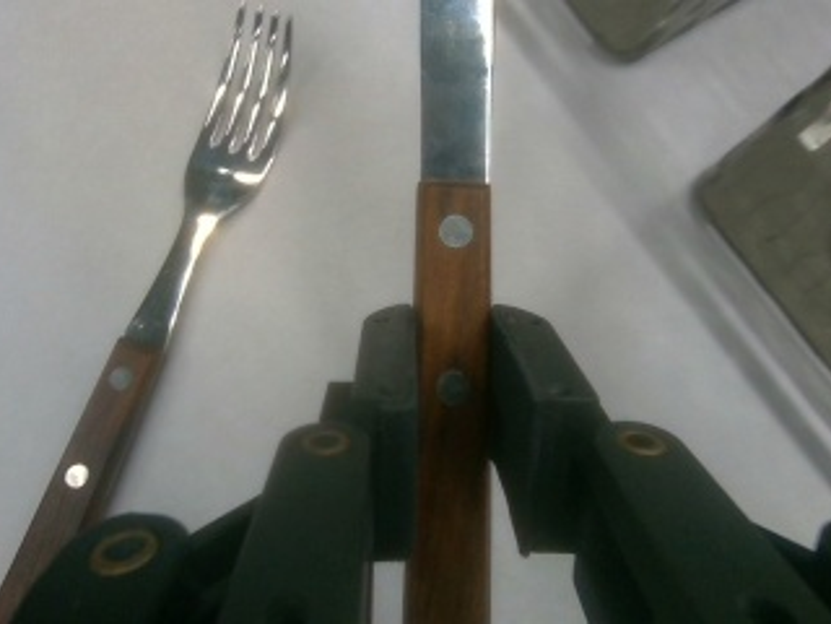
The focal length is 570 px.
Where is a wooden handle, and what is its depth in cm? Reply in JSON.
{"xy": [79, 487], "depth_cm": 14.6}
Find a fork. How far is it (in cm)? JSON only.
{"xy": [232, 157], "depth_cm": 17.7}
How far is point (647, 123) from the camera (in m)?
0.19
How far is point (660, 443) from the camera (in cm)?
6.7
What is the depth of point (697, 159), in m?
0.19
